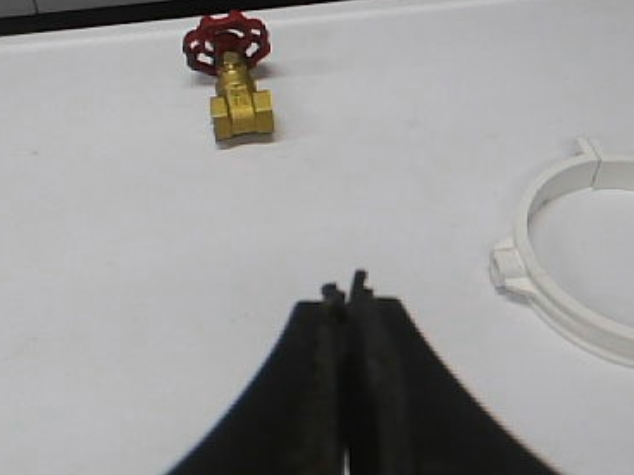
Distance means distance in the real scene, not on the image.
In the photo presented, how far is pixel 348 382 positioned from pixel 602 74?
46.4 centimetres

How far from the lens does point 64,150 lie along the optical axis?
47.7 cm

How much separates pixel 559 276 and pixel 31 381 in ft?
0.815

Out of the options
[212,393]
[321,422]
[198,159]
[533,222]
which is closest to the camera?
[321,422]

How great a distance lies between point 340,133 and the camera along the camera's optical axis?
1.599 feet

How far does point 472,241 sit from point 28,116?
267 millimetres

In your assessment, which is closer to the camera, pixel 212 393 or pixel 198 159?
pixel 212 393

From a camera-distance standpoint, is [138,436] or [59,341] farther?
[59,341]

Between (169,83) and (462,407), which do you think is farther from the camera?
(169,83)

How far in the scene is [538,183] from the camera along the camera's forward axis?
0.433m

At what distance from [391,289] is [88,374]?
144mm

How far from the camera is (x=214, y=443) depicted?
84 millimetres

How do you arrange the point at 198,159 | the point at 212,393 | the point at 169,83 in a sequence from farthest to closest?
the point at 169,83, the point at 198,159, the point at 212,393

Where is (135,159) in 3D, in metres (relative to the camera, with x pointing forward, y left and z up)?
(0.473, 0.101, 0.044)

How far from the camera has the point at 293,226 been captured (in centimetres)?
43.9

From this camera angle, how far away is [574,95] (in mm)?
510

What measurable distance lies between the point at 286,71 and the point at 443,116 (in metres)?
0.104

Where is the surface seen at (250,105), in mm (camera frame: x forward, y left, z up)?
(469, 37, 74)

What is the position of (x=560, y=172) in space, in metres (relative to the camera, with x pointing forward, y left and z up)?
(0.439, -0.128, 0.034)

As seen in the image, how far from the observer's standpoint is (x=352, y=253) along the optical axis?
0.426 m

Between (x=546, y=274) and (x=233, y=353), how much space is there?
14.9 centimetres

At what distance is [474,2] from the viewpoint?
57.9cm

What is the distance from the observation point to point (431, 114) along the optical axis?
19.64 inches
